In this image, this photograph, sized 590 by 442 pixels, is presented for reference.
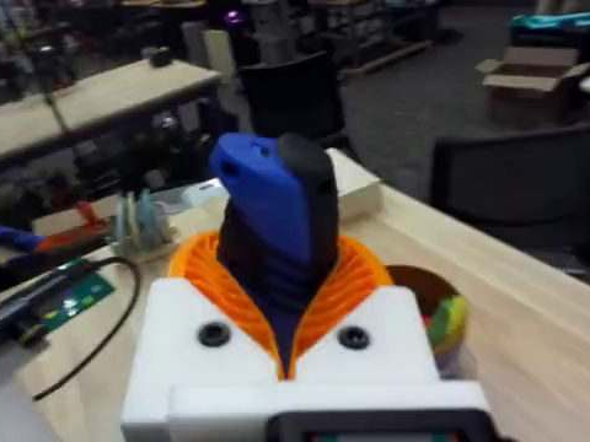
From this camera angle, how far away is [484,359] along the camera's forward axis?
54.7 centimetres

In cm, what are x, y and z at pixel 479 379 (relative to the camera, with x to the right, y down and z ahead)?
(21.1, 18.2, 52.7)

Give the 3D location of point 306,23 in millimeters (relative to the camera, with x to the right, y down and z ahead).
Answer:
(125, -2204, 4987)

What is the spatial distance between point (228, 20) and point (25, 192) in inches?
123.71

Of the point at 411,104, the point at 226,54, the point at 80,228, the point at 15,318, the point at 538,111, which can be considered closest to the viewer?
the point at 15,318

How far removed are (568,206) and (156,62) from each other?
8.601 feet

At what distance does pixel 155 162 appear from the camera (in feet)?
9.39

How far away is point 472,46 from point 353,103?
5.691ft

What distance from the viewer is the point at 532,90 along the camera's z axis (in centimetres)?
285.8

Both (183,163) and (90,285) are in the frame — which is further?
(183,163)

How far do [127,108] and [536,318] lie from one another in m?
2.24

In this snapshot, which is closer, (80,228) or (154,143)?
(80,228)

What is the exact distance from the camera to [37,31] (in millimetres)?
4333

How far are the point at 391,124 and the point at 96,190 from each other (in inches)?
84.97

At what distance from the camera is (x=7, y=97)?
303.7cm

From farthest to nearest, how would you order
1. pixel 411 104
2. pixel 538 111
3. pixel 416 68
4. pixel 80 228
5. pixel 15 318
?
pixel 416 68 > pixel 411 104 > pixel 538 111 > pixel 80 228 > pixel 15 318

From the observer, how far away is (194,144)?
294.9 centimetres

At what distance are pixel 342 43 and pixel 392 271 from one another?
185.58 inches

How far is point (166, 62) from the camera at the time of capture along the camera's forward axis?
2995 mm

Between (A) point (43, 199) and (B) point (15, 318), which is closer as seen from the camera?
(B) point (15, 318)

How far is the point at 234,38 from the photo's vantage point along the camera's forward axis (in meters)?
5.07

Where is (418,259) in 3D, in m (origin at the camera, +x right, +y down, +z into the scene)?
(0.192, 0.060, 0.713)

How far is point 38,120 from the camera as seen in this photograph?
7.767 feet
